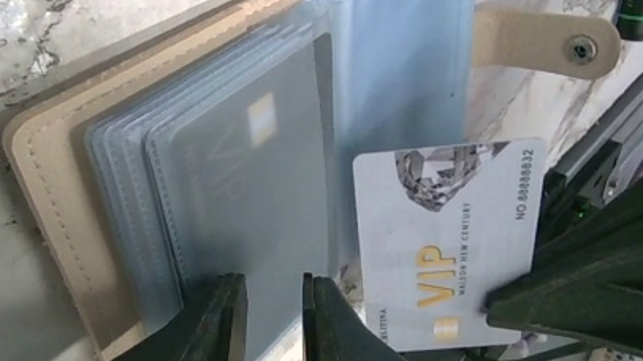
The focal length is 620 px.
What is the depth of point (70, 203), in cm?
12.1
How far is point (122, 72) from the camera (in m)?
0.120
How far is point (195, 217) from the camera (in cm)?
13.4
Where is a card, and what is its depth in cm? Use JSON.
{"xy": [447, 212], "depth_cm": 18.6}
